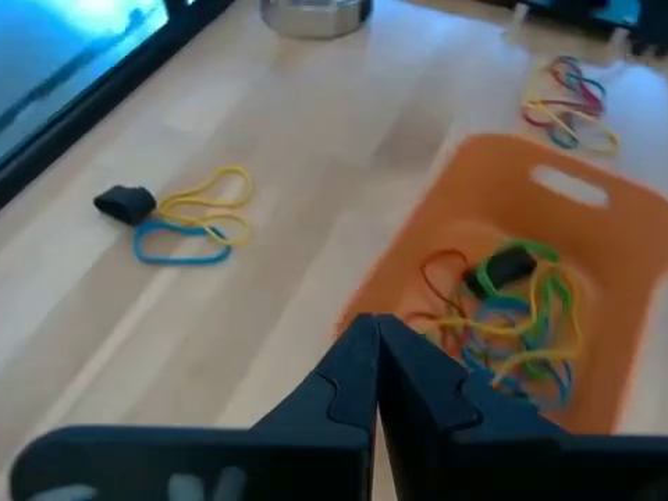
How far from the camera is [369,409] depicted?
0.062 meters

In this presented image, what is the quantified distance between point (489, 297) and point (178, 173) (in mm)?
259

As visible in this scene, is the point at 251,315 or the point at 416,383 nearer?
the point at 416,383

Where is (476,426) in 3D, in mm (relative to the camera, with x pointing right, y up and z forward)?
(18, -22, 57)

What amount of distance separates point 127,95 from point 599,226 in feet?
1.350

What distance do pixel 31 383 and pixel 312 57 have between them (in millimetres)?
381

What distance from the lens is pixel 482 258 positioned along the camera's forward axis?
1.068 ft

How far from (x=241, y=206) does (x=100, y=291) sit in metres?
0.118

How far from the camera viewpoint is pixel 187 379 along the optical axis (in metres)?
0.274

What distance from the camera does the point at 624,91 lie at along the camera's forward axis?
0.454m

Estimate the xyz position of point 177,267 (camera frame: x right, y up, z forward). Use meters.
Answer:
(-0.112, -0.012, 0.318)

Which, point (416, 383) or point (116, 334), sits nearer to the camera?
point (416, 383)

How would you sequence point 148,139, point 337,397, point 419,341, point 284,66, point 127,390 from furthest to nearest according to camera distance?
point 284,66 → point 148,139 → point 127,390 → point 419,341 → point 337,397

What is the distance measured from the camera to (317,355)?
0.286 meters

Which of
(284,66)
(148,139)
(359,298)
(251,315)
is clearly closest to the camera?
(359,298)

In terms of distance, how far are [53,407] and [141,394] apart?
51 mm

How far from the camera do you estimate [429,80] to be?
1.490ft

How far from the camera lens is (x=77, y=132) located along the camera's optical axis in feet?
1.261

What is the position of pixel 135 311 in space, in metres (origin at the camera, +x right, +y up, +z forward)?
(-0.134, -0.041, 0.297)

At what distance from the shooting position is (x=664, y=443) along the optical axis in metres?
0.035

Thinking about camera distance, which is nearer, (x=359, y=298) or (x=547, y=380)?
(x=359, y=298)

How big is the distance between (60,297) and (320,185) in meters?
0.207

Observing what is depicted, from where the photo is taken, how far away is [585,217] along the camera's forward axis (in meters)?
0.302
